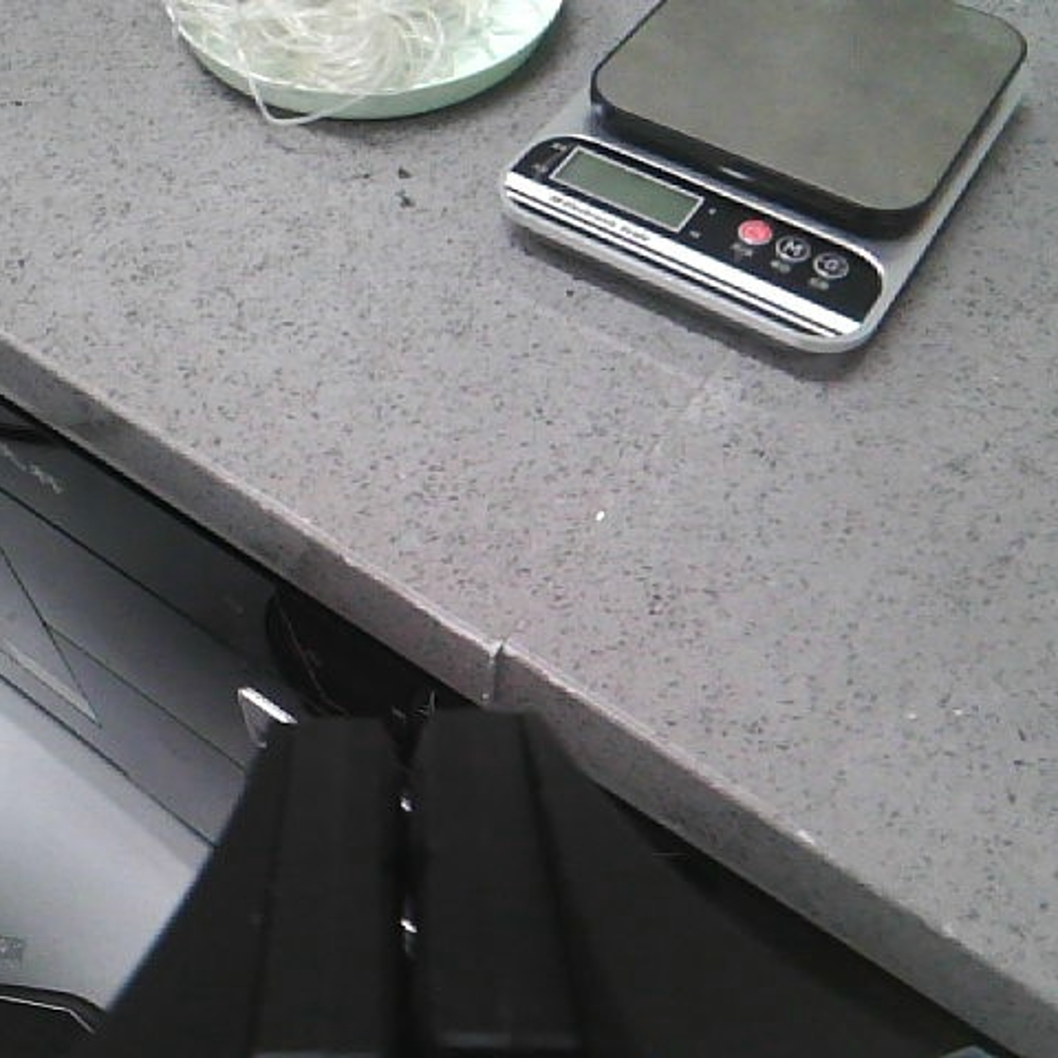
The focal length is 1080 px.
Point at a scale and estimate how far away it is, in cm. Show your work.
Position in the image: (763, 159)
Endpoints: (613, 53), (948, 211)
Apparent size = sqrt((948 - 613)^2 + (211 - 53)^2) = 370 px
Real size: about 14.0 cm
Distance from the camera = focal length * real size / apparent size = 1080 * 14.0 / 370 = 40.9 cm
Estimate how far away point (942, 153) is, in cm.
39.9
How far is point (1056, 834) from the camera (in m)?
0.294
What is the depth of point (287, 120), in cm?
47.0
